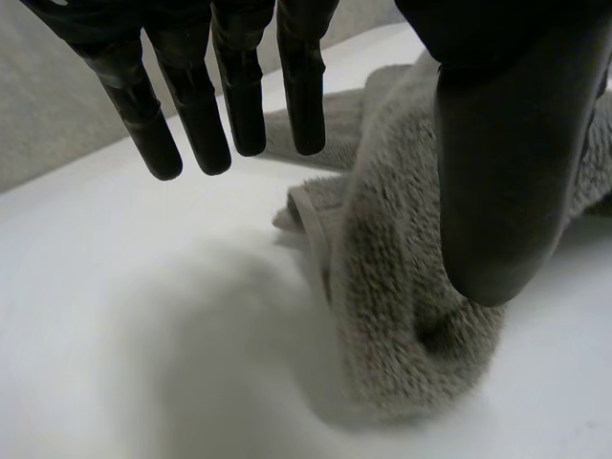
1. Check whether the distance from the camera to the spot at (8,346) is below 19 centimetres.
No.
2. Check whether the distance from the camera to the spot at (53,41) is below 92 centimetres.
Yes.
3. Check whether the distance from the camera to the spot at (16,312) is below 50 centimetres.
Yes.
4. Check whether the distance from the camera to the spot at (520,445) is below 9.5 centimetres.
No.
